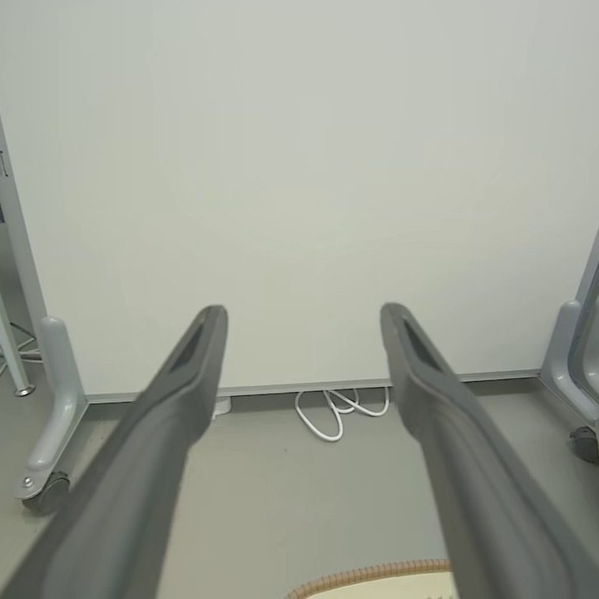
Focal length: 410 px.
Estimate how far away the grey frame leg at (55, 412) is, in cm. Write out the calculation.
Actual span ≈ 23.2 cm
Opposite edges: (46, 480), (67, 334)
Span in the image = sqrt((67 - 46)^2 + (480 - 334)^2) = 148 px
Distance from the camera = focal length * actual span / span in the image = 410 * 23.2 / 148 = 64.3 cm
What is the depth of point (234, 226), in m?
0.64
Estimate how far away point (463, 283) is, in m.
0.74
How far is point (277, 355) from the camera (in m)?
0.76
